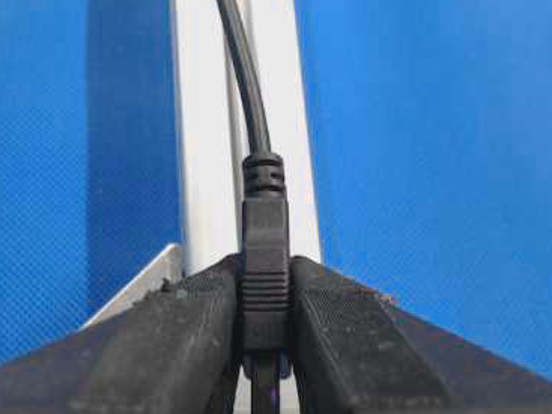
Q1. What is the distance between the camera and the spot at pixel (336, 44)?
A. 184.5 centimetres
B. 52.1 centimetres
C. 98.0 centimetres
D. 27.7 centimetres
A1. D

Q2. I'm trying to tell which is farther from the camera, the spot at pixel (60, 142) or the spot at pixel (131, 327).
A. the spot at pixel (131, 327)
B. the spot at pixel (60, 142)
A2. B

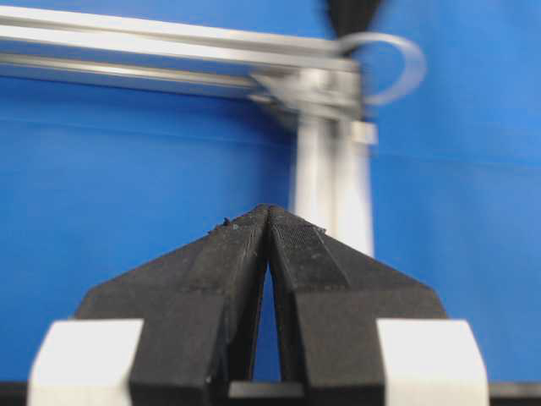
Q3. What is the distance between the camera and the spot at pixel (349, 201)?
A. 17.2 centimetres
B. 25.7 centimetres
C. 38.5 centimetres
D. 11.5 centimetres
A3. B

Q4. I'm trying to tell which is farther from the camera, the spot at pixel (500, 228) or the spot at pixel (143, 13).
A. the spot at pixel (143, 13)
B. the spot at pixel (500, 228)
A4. A

